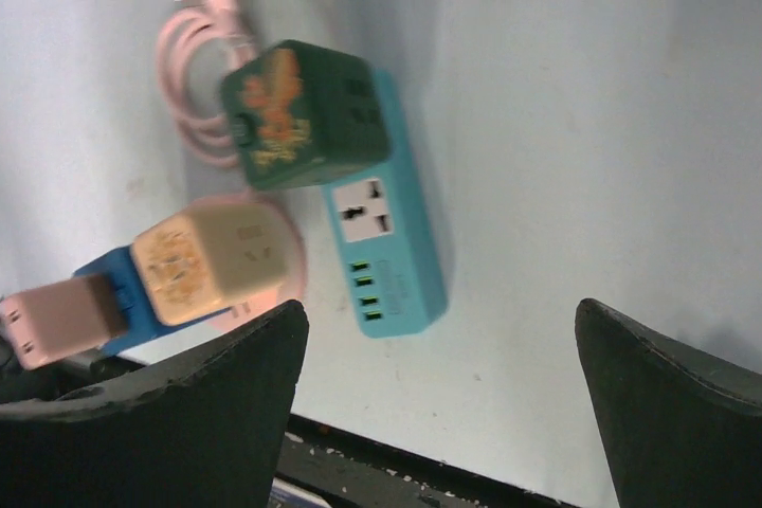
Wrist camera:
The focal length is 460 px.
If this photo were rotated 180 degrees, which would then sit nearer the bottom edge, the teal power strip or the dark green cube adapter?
the dark green cube adapter
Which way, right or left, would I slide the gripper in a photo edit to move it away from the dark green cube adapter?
right
